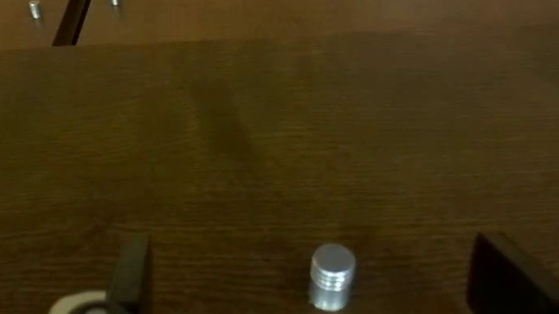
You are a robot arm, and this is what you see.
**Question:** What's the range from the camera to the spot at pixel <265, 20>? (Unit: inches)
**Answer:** 25.1 inches

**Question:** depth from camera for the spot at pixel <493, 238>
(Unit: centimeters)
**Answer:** 15.8 centimeters

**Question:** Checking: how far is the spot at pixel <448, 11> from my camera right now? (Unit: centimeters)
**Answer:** 66.5 centimeters

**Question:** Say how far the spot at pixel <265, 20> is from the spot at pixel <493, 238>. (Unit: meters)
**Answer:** 0.512 meters

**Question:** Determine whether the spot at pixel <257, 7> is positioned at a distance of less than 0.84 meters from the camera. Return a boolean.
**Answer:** true

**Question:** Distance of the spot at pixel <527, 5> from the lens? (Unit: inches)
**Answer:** 26.8 inches

